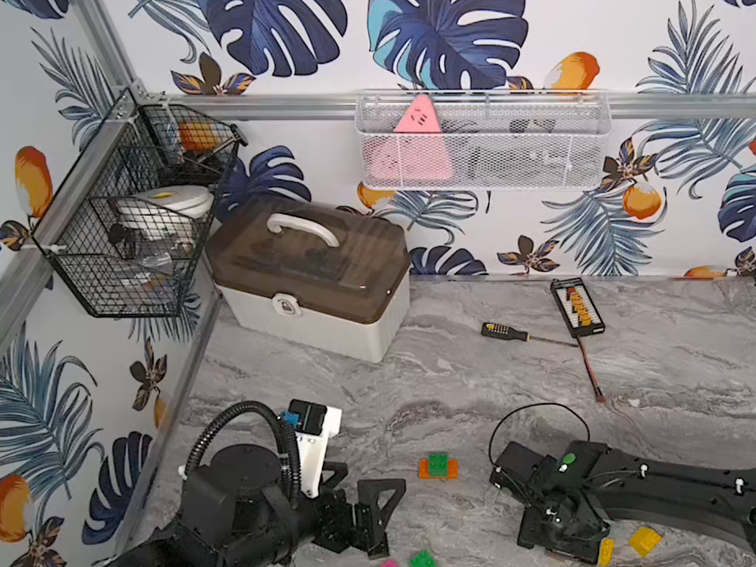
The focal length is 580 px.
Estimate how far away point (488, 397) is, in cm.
104.7
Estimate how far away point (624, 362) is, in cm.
110.0
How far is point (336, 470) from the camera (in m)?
0.681
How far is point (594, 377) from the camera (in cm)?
107.6
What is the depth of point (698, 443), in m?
0.999
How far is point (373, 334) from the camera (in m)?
1.013
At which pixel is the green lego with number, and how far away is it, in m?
(424, 565), 0.846 m
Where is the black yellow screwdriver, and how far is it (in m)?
(488, 327), 1.119 m
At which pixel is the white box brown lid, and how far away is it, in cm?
(330, 276), 94.2 cm
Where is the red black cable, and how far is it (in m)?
(598, 393), 1.050 m
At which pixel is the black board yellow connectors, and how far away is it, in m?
(573, 298), 1.181 m
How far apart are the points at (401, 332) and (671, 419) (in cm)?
52.7
